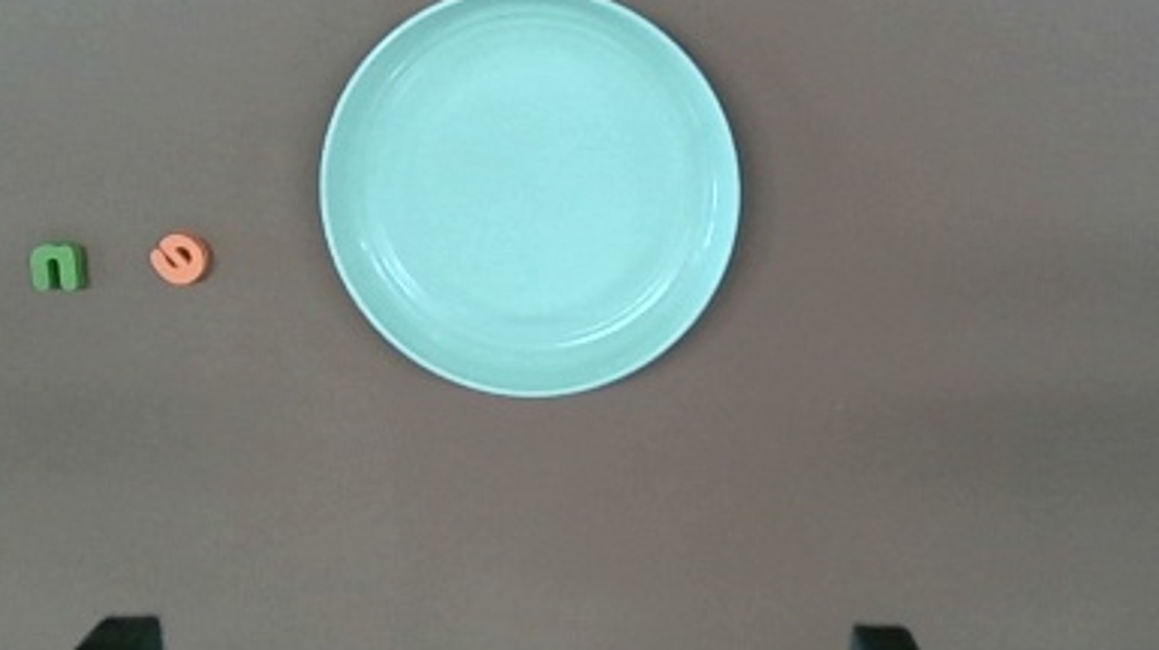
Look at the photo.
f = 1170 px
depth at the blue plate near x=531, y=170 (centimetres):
56.9
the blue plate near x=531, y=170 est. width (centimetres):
19.8
